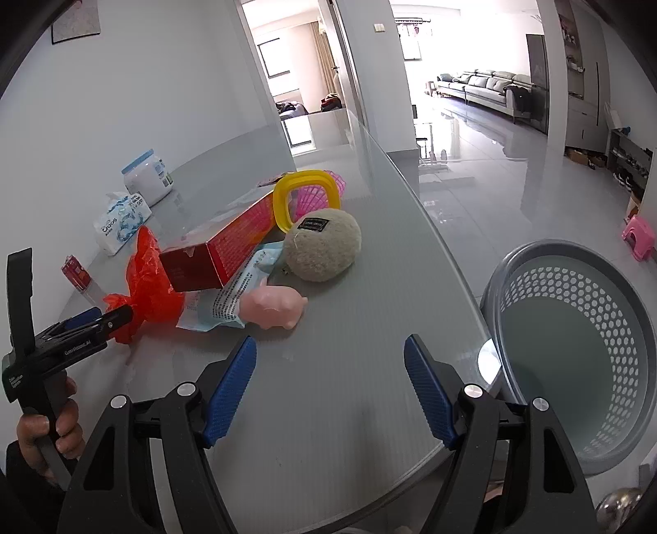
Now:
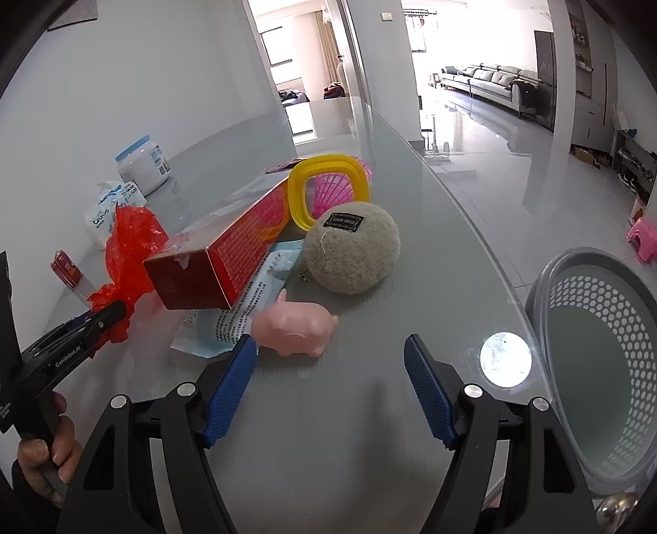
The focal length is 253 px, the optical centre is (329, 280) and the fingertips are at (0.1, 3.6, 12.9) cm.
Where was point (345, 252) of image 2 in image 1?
[313, 247]
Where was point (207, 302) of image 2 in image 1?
[205, 284]
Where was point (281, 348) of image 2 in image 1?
[262, 321]
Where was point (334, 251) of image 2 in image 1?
[303, 247]
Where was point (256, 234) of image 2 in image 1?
[245, 235]
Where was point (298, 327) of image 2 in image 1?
[274, 303]
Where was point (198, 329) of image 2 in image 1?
[198, 310]
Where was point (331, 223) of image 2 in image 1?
[304, 225]
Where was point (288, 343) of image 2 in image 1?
[267, 317]
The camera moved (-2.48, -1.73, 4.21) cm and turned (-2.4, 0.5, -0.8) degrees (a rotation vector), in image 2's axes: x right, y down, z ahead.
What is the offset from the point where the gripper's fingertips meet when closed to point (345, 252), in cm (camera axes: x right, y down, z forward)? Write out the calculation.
In image 1: (313, 247)
Lens distortion: small
Corrected for the turn = (313, 247) rotated by (2.4, -0.5, 0.8) degrees = (311, 236)
Disparity in x = 311 − 345 = -34 px
Pixels from centre = 311 − 329 = -18 px
Depth = (focal length × move right − pixels from centre × move ahead) / disparity = (253 × (-2.48) − (-18) × 4.21) / (-34) = (-627.44 − (-75.78)) / (-34) = -551.66 / (-34) = 16.2 cm
Right of the camera = (x − centre x) × depth / focal length = (345 − 329) × 16.2 / 253 = 1.0 cm
Down from the camera = (y − centre y) × depth / focal length = (252 − 280) × 16.2 / 253 = -1.8 cm
From the fingertips = (right, down, depth) − fingertips = (1.0, -1.8, 16.2) − (0.1, 3.6, 12.9) = (0.9, -5.4, 3.3) cm
Is that point where the fingertips would close? no
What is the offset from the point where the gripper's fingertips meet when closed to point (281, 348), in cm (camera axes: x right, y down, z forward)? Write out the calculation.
In image 1: (262, 321)
Lens distortion: small
Corrected for the turn = (262, 321) rotated by (2.4, -0.5, 0.8) degrees = (260, 309)
Disparity in y = 309 − 348 = -39 px
Pixels from centre = 309 − 280 = 29 px
Depth = (focal length × move down − pixels from centre × move ahead) / disparity = (253 × (-1.73) − 29 × 4.21) / (-39) = (-437.69 − 122.09) / (-39) = -559.78 / (-39) = 14.4 cm
Right of the camera = (x − centre x) × depth / focal length = (281 − 329) × 14.4 / 253 = -2.7 cm
Down from the camera = (y − centre y) × depth / focal length = (348 − 280) × 14.4 / 253 = 3.9 cm
From the fingertips = (right, down, depth) − fingertips = (-2.7, 3.9, 14.4) − (0.1, 3.6, 12.9) = (-2.8, 0.3, 1.5) cm
Is that point where the fingertips would close? maybe
